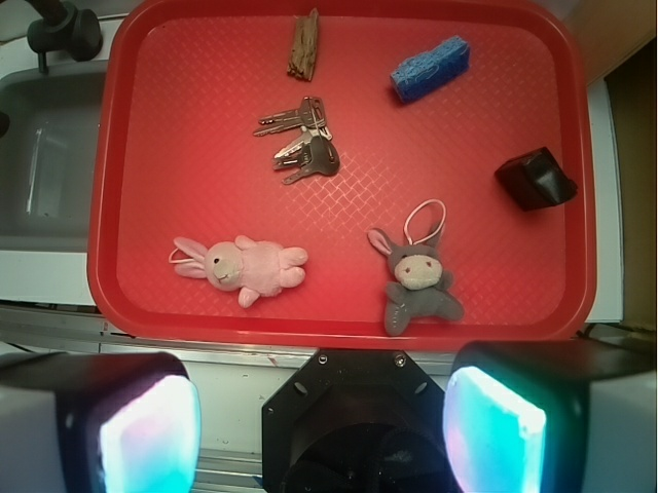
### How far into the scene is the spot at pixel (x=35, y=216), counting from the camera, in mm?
340mm

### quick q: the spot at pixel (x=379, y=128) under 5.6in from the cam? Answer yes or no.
no

